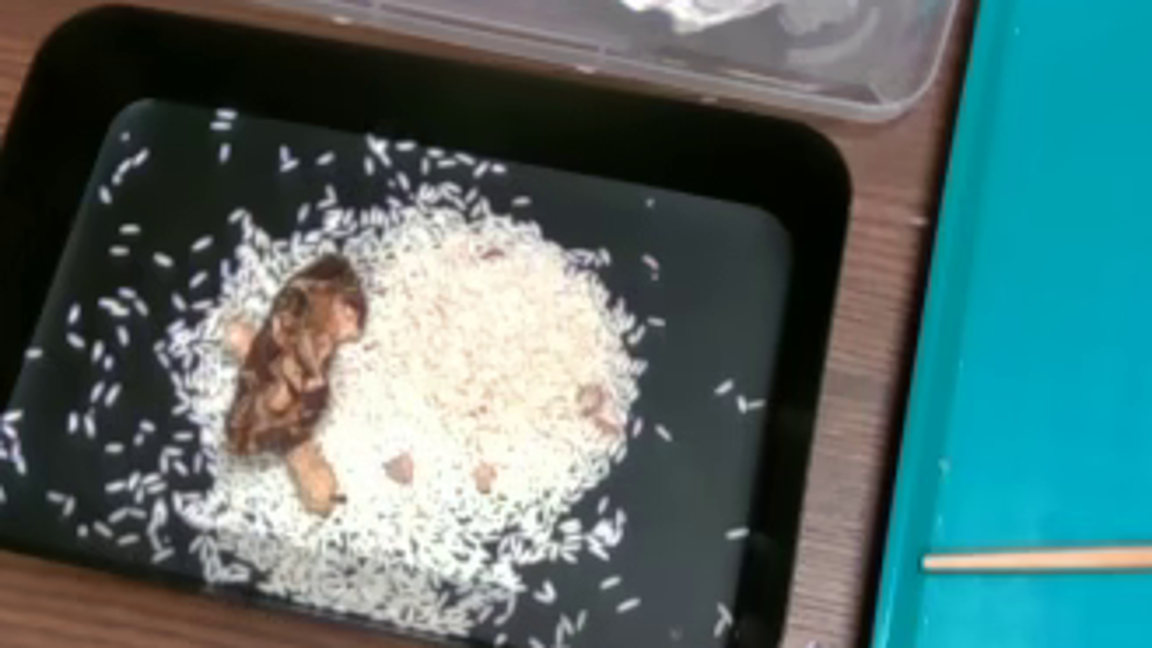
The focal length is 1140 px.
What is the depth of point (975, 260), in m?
0.383
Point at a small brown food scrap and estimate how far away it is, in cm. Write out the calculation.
Location: (320, 313)
Edges: (253, 453), (339, 258)
Span in the image = √((339 - 253)² + (453 - 258)²) = 213 px
True span ≈ 7.1 cm
Distance = focal length × true span / span in the image = 1140 × 7.1 / 213 = 38.0 cm
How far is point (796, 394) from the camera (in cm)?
36.2
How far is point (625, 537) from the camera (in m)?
0.360
